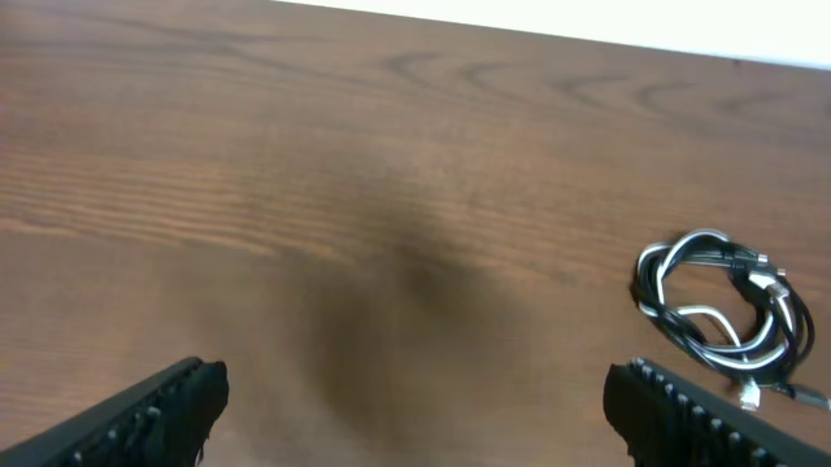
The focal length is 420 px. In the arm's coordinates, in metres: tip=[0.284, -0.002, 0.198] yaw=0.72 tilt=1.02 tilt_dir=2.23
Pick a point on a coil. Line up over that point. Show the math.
Coil: at (718, 302)
Spot straight below the gripper: (382, 458)
Gap right in the picture ≈ 0.276 m
Gap up in the picture ≈ 0.119 m
Picture right, in the arm's axes = (cos(yaw), sin(yaw)) = (cos(0.72), sin(0.72)) = (0.752, 0.659)
Picture up, in the arm's axes = (-sin(yaw), cos(yaw)) = (-0.659, 0.752)
Move = gap right × picture right + gap up × picture up = 0.276 × (0.752, 0.659) + 0.119 × (-0.659, 0.752) = (0.129, 0.271) m
Target = tip + move = (0.284, -0.002) + (0.129, 0.271) = (0.413, 0.269) m
Distance to move = √(0.129² + 0.271²) = 0.300 m
Lined up already (within 0.02 m)? 0.300 ≥ 0.02, so no
